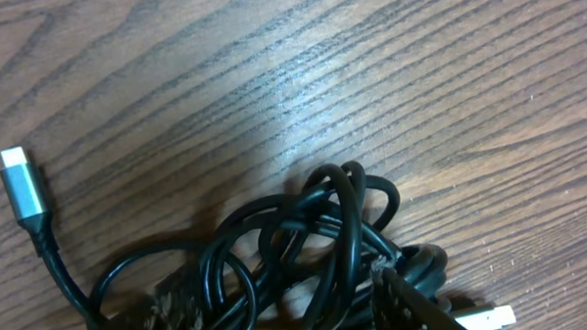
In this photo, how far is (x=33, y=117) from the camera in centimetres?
13.0

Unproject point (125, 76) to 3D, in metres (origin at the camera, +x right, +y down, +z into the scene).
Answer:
(-0.071, -0.037, 0.134)

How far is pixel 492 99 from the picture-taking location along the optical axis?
6.30 inches

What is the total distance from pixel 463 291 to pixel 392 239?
1.98 inches

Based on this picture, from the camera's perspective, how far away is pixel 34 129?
5.12 inches

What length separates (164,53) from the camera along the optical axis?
135mm

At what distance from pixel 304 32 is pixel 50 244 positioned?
135 millimetres

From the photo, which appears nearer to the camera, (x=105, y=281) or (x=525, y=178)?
(x=105, y=281)

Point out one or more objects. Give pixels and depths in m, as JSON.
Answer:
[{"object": "silver plug", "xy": [22, 187], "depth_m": 0.118}]

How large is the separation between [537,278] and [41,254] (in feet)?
0.78

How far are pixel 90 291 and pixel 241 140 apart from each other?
0.306 feet

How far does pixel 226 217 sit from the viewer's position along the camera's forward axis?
0.437 feet

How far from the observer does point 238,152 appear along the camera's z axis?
5.63 inches

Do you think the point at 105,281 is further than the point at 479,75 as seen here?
No

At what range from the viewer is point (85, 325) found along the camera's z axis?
0.452 ft

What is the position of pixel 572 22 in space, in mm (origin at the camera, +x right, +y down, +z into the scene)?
(144, -74, 164)

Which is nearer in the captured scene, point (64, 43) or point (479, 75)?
point (64, 43)

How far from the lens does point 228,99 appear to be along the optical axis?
0.14 m
